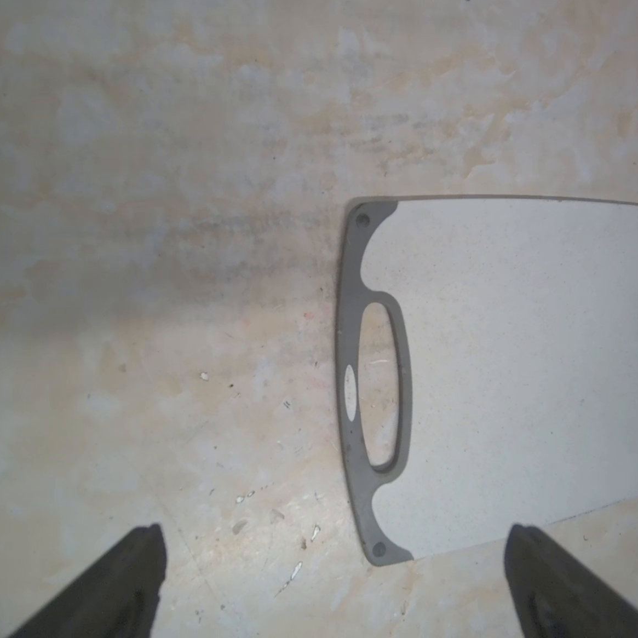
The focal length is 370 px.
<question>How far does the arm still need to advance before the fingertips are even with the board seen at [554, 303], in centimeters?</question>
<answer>17</answer>
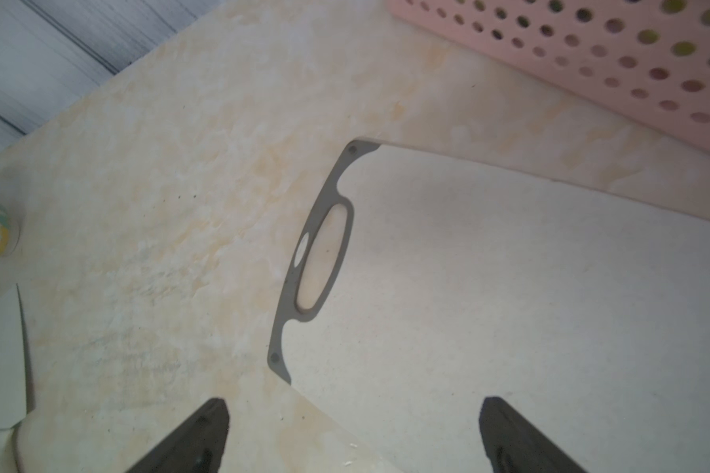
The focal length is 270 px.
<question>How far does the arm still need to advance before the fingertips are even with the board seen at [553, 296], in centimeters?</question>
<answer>8</answer>
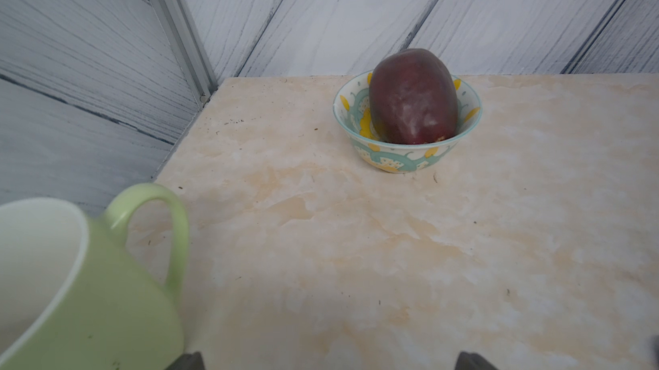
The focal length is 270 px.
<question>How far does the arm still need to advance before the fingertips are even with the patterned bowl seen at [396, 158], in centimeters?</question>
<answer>14</answer>
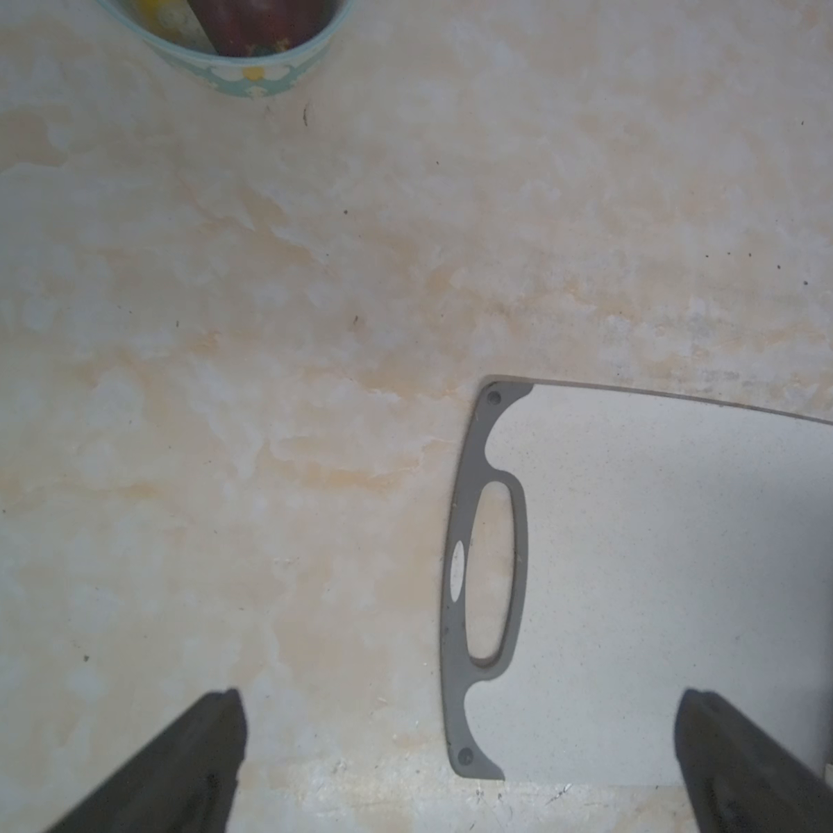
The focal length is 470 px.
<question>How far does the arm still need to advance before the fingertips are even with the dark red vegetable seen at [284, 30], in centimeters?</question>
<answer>19</answer>
